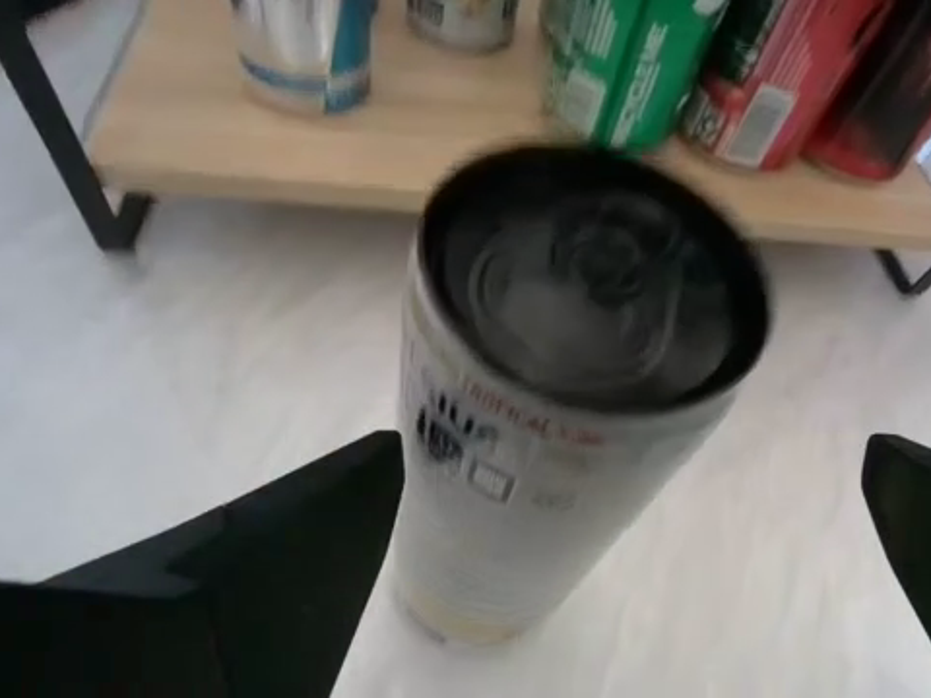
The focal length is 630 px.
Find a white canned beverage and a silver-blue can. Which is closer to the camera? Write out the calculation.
White canned beverage: pixel (584, 330), depth ≈ 8.9 cm
Silver-blue can: pixel (305, 37), depth ≈ 23.4 cm
Compare the depths: 8.9 < 23.4
Answer: white canned beverage
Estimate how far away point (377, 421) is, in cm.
24.0
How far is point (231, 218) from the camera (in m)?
0.280
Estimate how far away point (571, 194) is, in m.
0.101
